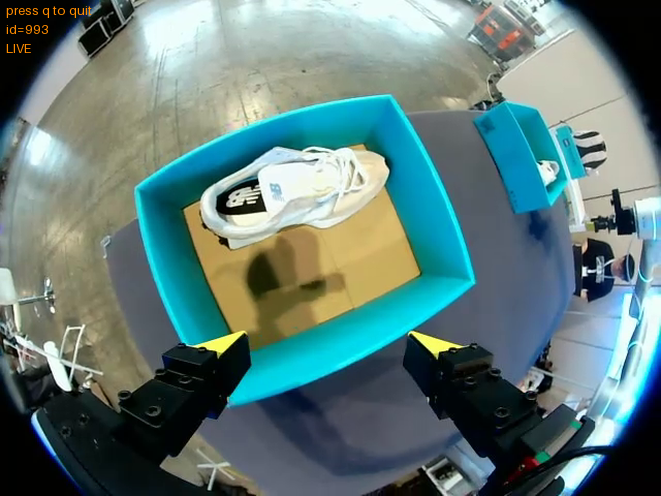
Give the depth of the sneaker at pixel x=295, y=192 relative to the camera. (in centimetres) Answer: 25.7cm
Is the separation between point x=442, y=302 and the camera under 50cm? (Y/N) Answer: Y
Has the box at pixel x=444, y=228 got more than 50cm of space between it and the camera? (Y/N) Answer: N
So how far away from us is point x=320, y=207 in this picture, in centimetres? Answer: 28.1cm
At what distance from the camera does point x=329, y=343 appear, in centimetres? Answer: 27.8cm
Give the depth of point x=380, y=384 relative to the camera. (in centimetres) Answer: 37.8cm
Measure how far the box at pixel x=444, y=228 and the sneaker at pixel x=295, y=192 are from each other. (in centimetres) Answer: 20.9cm
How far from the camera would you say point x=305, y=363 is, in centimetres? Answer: 24.8cm
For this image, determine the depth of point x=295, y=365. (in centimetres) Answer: 24.8cm
